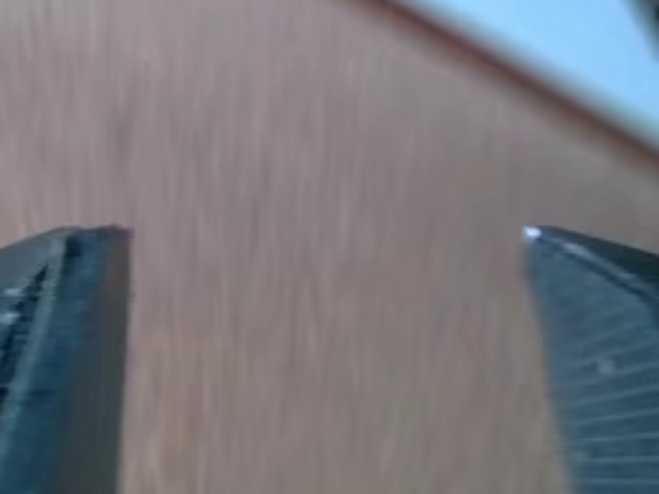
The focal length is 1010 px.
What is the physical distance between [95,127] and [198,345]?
0.234ft

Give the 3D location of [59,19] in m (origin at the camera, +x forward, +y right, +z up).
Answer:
(0.285, -0.079, 0.067)

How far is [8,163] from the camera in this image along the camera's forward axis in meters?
0.240

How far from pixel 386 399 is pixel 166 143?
0.090 meters

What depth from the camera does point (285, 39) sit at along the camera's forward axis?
32.7 cm

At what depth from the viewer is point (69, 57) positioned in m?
0.275

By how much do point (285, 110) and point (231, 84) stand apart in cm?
1.8

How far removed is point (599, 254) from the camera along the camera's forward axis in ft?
0.309

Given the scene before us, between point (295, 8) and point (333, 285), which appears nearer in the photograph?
point (333, 285)

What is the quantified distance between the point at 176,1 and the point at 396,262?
11.4 centimetres

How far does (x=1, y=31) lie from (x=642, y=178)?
22.3cm

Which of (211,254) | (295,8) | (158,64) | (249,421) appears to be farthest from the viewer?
(295,8)

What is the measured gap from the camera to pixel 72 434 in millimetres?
68

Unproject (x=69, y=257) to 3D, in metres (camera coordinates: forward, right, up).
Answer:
(0.084, -0.022, -0.001)

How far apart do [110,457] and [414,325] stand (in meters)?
0.183

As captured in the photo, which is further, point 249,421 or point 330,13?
point 330,13

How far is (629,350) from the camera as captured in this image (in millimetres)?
84

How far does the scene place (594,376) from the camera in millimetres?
92

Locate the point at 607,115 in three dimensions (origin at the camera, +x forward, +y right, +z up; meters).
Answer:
(0.381, 0.102, 0.049)

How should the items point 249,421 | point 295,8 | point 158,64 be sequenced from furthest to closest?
point 295,8, point 158,64, point 249,421

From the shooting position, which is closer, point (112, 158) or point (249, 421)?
point (249, 421)

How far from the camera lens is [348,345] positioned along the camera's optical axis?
0.815ft

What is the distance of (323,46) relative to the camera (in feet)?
1.098
